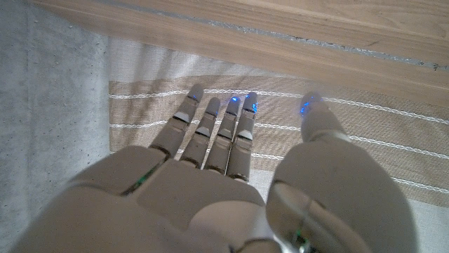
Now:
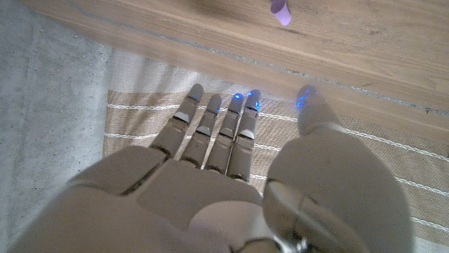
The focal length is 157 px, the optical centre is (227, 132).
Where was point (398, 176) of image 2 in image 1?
[404, 146]
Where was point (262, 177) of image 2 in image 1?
[268, 156]
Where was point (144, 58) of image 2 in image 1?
[141, 45]
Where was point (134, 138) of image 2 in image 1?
[139, 127]
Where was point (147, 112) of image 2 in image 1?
[150, 100]
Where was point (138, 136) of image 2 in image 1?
[143, 125]
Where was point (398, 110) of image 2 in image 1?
[405, 72]
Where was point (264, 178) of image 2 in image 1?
[270, 158]
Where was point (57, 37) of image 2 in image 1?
[52, 28]
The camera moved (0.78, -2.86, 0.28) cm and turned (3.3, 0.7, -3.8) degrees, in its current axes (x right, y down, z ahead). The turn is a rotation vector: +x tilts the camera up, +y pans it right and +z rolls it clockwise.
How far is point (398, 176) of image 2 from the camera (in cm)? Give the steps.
Same point in image 1: (404, 146)
Lens distortion: small
Corrected for the turn = (404, 146) rotated by (-3.3, -0.7, 3.8) degrees = (400, 167)
Shift in y = 167 − 176 = -9 px, too small to triangulate
Depth by eye ≈ 52.3 cm
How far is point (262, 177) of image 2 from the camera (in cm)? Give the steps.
Same point in image 1: (268, 156)
Lens distortion: small
Corrected for the turn = (268, 156) rotated by (-3.3, -0.7, 3.8) degrees = (264, 168)
Shift in y = 168 − 177 = -9 px, too small to triangulate
Depth by eye ≈ 56.5 cm
